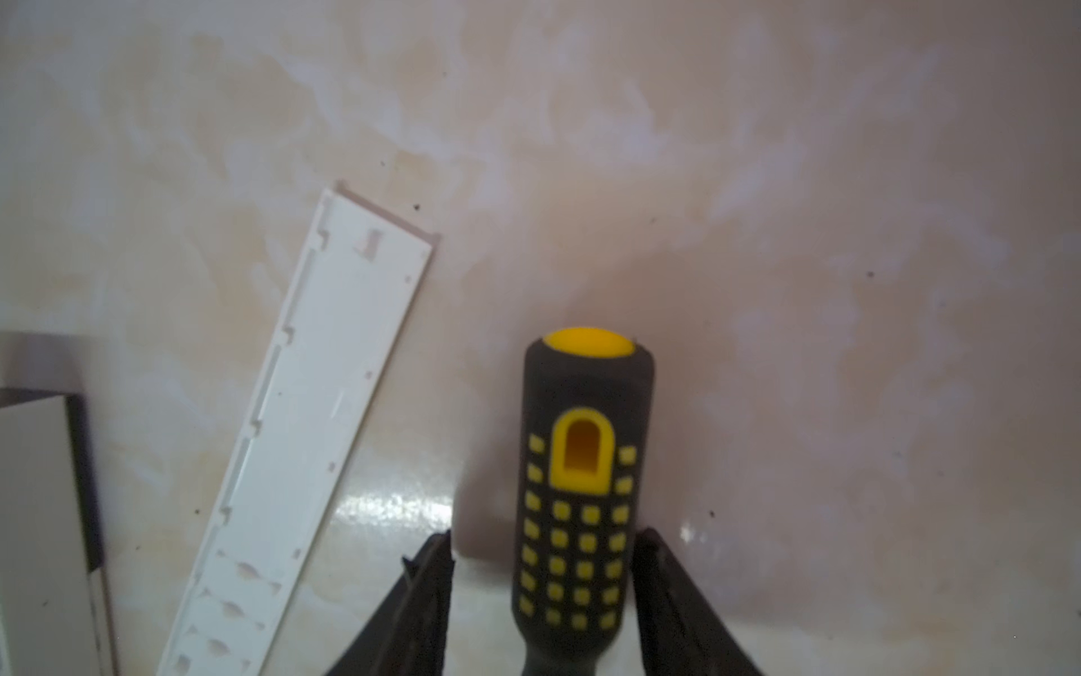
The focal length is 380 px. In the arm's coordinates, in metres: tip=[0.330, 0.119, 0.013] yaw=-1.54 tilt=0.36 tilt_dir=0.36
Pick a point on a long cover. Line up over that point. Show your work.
Long cover: at (310, 438)
Going straight down, the gripper lands at: (533, 555)
Gap right in the picture ≈ -0.060 m
Gap up in the picture ≈ 0.025 m
Picture right, in the arm's axes = (cos(yaw), sin(yaw)) = (cos(-1.54), sin(-1.54)) = (0.031, -1.000)
Picture up, in the arm's axes = (-sin(yaw), cos(yaw)) = (1.000, 0.031)
Move = gap right × picture right + gap up × picture up = -0.060 × (0.031, -1.000) + 0.025 × (1.000, 0.031) = (0.023, 0.061) m
Goal = tip + move = (0.330, 0.119) + (0.023, 0.061) = (0.353, 0.180) m
Length of the move = √(0.023² + 0.061²) = 0.065 m
Already lined up (within 0.02 m)? 0.065 ≥ 0.02, so no
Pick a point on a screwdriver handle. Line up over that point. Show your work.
Screwdriver handle: at (584, 497)
Going straight down, the gripper lands at: (533, 555)
Gap right in the picture ≈ 0.012 m
Gap up in the picture ≈ 0.026 m
Picture right, in the arm's axes = (cos(yaw), sin(yaw)) = (cos(-1.54), sin(-1.54)) = (0.031, -1.000)
Picture up, in the arm's axes = (-sin(yaw), cos(yaw)) = (1.000, 0.031)
Move = gap right × picture right + gap up × picture up = 0.012 × (0.031, -1.000) + 0.026 × (1.000, 0.031) = (0.026, -0.011) m
Goal = tip + move = (0.330, 0.119) + (0.026, -0.011) = (0.356, 0.108) m
Length of the move = √(0.026² + (-0.011)²) = 0.028 m
Already lined up (within 0.02 m)? 0.028 ≥ 0.02, so no
